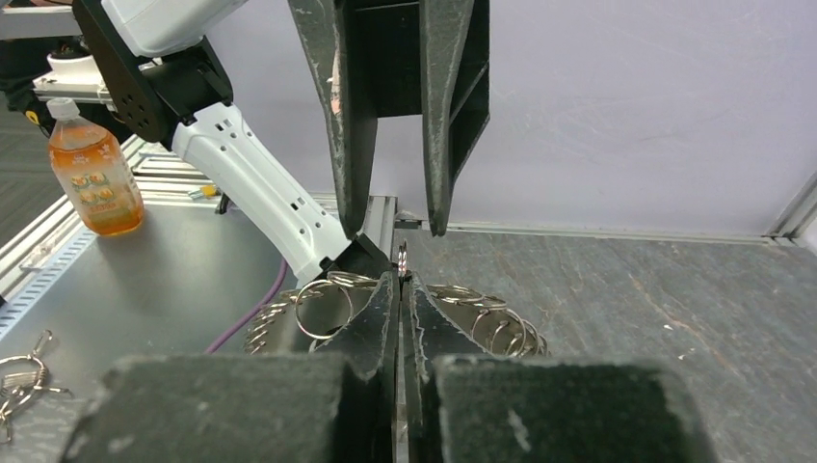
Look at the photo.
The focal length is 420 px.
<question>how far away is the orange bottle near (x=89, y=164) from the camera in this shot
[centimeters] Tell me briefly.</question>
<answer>Along the camera's viewing axis, the orange bottle near (x=89, y=164) is 57.2cm out.</answer>
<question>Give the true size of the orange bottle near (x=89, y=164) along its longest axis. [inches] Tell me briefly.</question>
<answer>The estimated length of the orange bottle near (x=89, y=164) is 8.1in.</answer>
